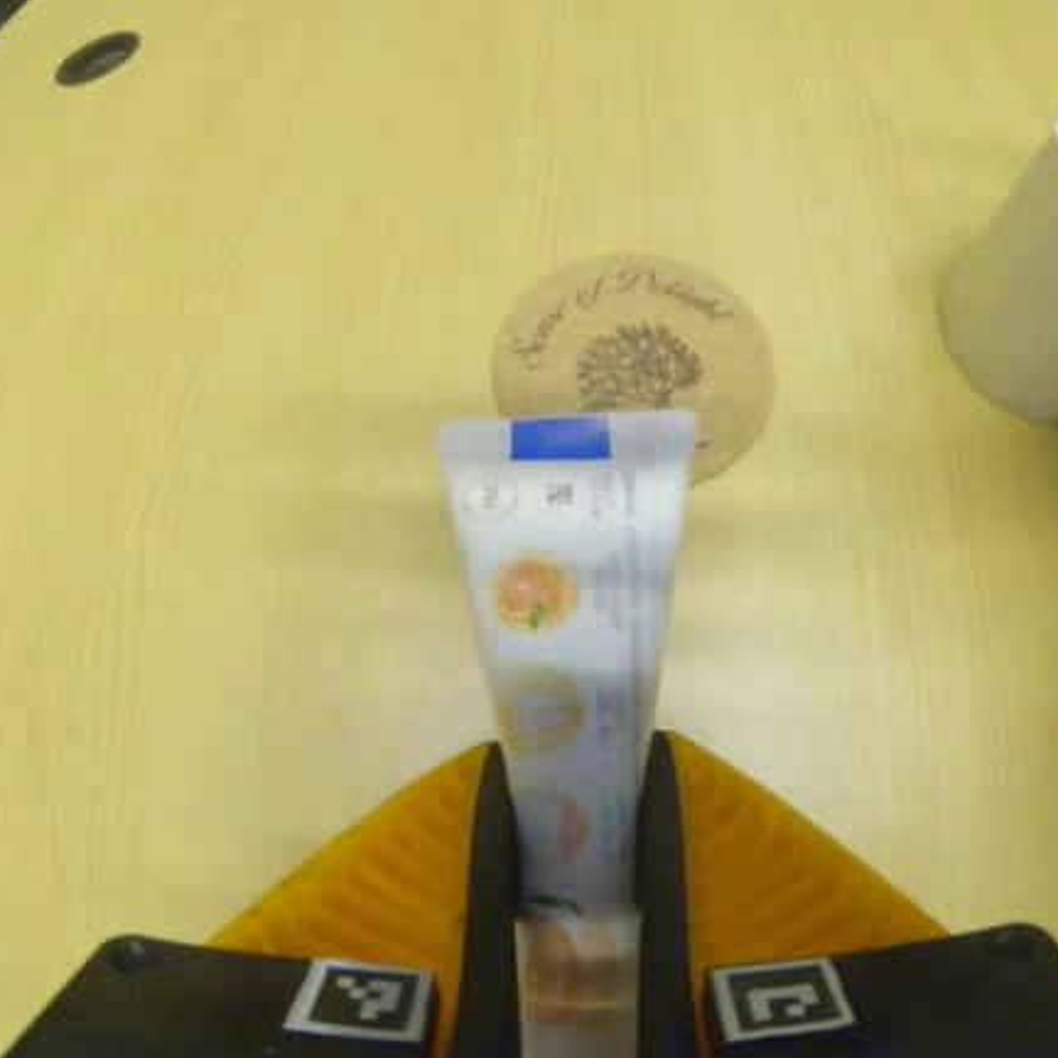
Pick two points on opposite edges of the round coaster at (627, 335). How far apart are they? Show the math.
True size ~ 12.2 cm
Edge pixels: (512, 312), (773, 399)
Apparent size = sqrt((773 - 512)**2 + (399 - 312)**2) = 275 px
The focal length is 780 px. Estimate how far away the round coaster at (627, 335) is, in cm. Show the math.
Distance from the camera = focal length * true size / apparent size = 780 * 12.2 / 275 = 34.6 cm
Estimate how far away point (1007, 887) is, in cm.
22.4
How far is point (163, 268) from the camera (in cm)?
35.3
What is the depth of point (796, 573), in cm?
29.1
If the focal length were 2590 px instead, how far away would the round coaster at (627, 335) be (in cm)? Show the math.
Distance from the camera = focal length * true size / apparent size = 2590 * 12.2 / 275 = 114.9 cm
